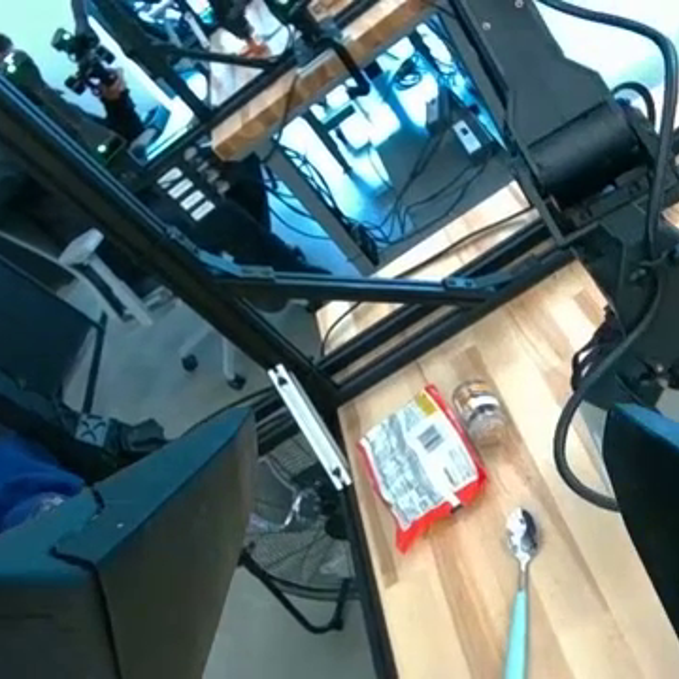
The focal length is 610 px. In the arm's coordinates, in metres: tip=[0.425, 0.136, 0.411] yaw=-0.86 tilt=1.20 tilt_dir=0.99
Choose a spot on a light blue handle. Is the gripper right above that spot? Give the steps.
Light blue handle: at (521, 623)
Spot straight below the gripper: right of the picture
Error right in the picture ≈ -0.162 m
Error up in the picture ≈ 0.103 m
Picture right, in the arm's axes = (cos(yaw), sin(yaw)) = (cos(-0.86), sin(-0.86)) = (0.652, -0.758)
Picture up, in the arm's axes = (-sin(yaw), cos(yaw)) = (0.758, 0.652)
Move = error right × picture right + error up × picture up = -0.162 × (0.652, -0.758) + 0.103 × (0.758, 0.652) = (-0.028, 0.190) m
New position = tip + move = (0.425, 0.136) + (-0.028, 0.190) = (0.397, 0.326) m
Length of the move = √((-0.028)² + 0.190²) = 0.192 m
Lined up (within 0.02 m)? 0.192 ≥ 0.02, so no
